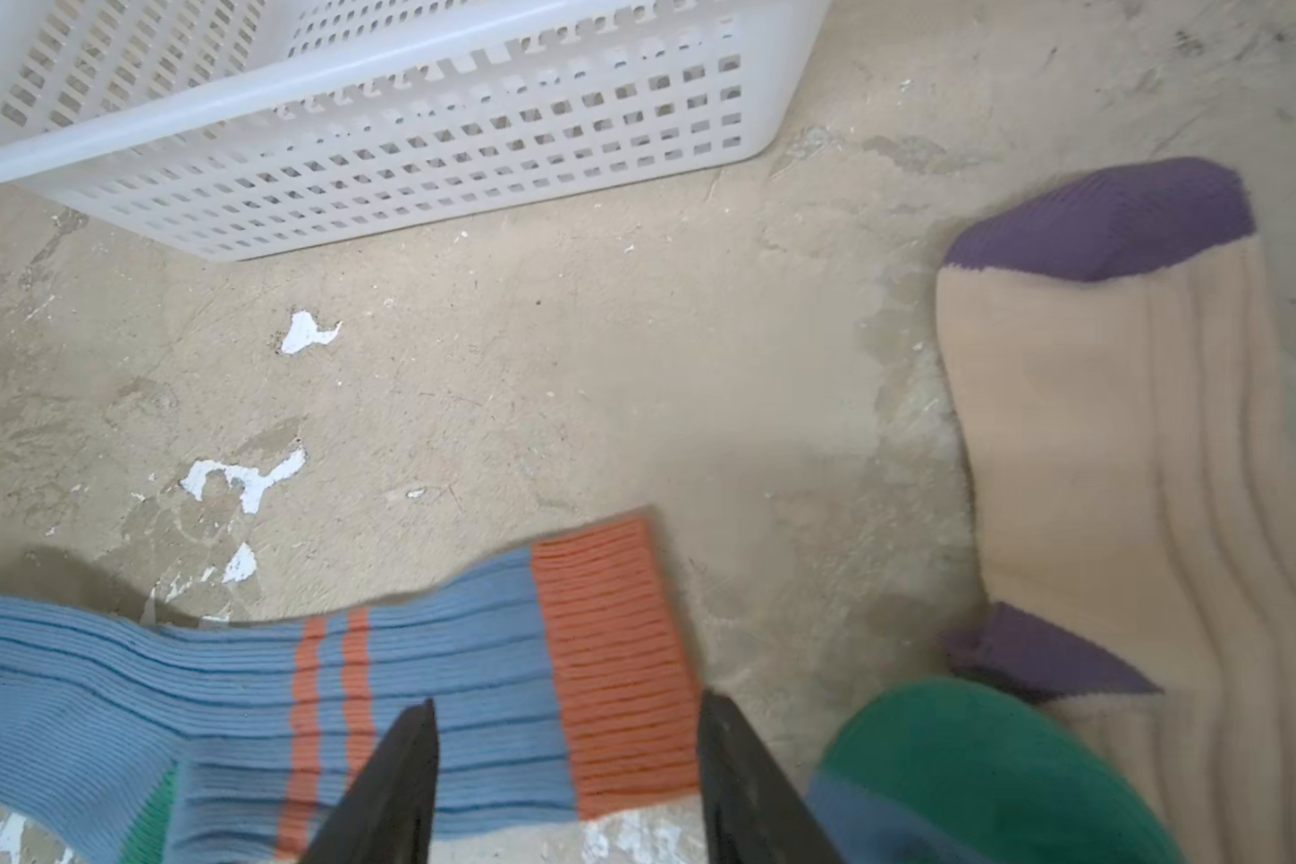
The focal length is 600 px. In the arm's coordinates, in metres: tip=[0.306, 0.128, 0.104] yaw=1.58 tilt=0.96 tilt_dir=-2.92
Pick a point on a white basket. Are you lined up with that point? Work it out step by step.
White basket: at (299, 122)
Going straight down, the gripper lands at: (653, 732)
Error right in the image ≈ -0.091 m
Error up in the image ≈ 0.161 m
Image right, in the arm's axes = (cos(yaw), sin(yaw)) = (cos(1.58), sin(1.58)) = (-0.009, 1.000)
Image up, in the arm's axes = (-sin(yaw), cos(yaw)) = (-1.000, -0.009)
Move = error right × image right + error up × image up = -0.091 × (-0.009, 1.000) + 0.161 × (-1.000, -0.009) = (-0.160, -0.092) m
New position = tip + move = (0.306, 0.128) + (-0.160, -0.092) = (0.146, 0.036) m
Length of the move = √((-0.160)² + (-0.092)²) = 0.185 m
Lined up (within 0.02 m)? 0.185 ≥ 0.02, so no
